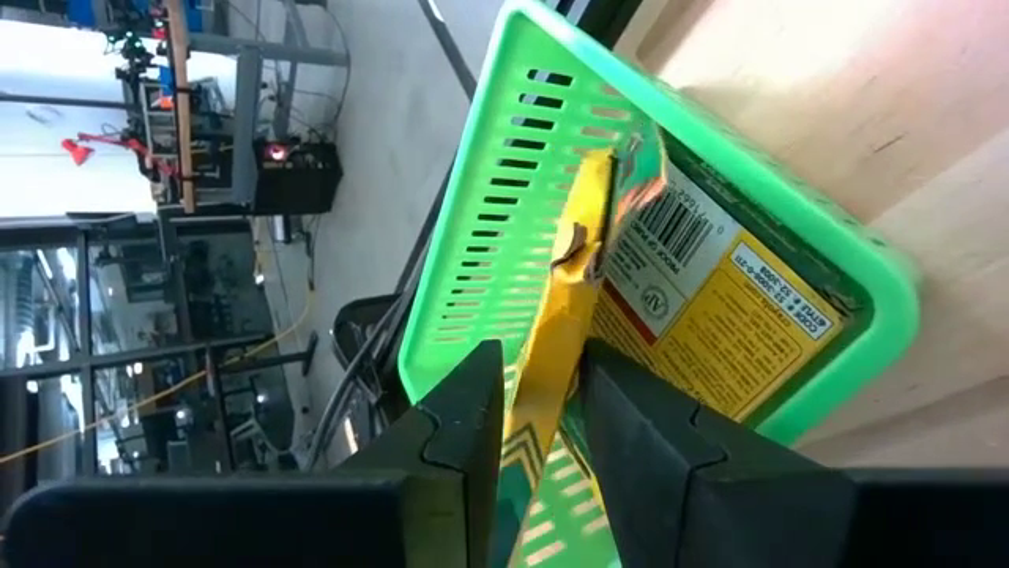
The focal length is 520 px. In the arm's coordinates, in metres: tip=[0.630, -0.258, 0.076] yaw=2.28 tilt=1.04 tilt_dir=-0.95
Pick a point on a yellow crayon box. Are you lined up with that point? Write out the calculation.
Yellow crayon box: pixel (555, 341)
Where the gripper would land if it went straight down: (551, 367)
Error right in the image ≈ 0.002 m
Error up in the image ≈ 0.007 m
Image right, in the arm's axes = (cos(yaw), sin(yaw)) = (cos(2.28), sin(2.28)) = (-0.651, 0.759)
Image up, in the arm's axes = (-sin(yaw), cos(yaw)) = (-0.759, -0.651)
Move = error right × image right + error up × image up = 0.002 × (-0.651, 0.759) + 0.007 × (-0.759, -0.651) = (-0.007, -0.003) m
New position = tip + move = (0.630, -0.258) + (-0.007, -0.003) = (0.623, -0.261) m
Distance to move = √((-0.007)² + (-0.003)²) = 0.008 m
Lined up (within 0.02 m)? 0.008 < 0.02, so yes
